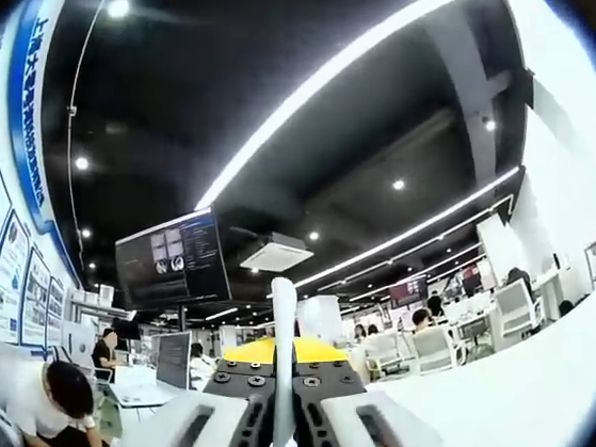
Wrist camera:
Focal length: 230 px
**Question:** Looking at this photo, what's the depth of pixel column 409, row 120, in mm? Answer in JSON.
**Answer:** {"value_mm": 2198}

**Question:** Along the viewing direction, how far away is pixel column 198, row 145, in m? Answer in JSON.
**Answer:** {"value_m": 2.176}

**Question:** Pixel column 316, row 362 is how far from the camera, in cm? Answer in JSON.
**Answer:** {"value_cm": 8.0}

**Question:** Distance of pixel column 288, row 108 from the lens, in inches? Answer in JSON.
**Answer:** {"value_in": 59.7}

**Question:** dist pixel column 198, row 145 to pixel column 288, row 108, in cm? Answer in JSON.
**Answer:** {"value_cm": 119.8}

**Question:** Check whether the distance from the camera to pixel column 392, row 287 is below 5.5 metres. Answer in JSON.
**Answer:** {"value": true}

